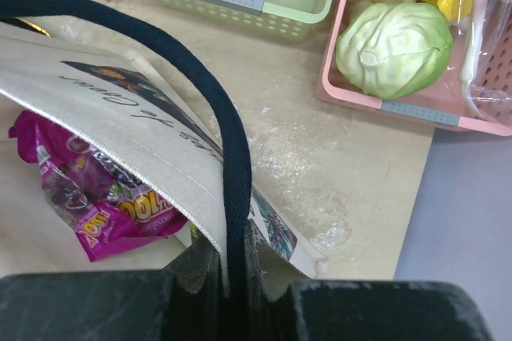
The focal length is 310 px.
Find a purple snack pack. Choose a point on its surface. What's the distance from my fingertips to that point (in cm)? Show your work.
Where the fingertips would meet: at (234, 229), depth ≈ 14.8 cm
Purple snack pack: at (116, 212), depth ≈ 29.4 cm
Ahead = object depth - fingertip depth = 29.4 - 14.8 = 14.6 cm
Right of the fingertips ≈ -11.5 cm
Down from the fingertips ≈ 1.0 cm
Straight-line distance = √(ahead² + right² + down²) = √(14.6² + (-11.5)² + 1.0²) = 18.6 cm
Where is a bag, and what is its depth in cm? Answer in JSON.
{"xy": [3, 236], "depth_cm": 24.7}
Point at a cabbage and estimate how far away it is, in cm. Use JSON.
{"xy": [395, 44], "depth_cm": 25.5}
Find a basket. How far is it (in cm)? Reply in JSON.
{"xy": [434, 106], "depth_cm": 31.8}
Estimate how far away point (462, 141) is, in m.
0.38
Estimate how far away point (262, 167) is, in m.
0.40
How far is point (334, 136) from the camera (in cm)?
39.3
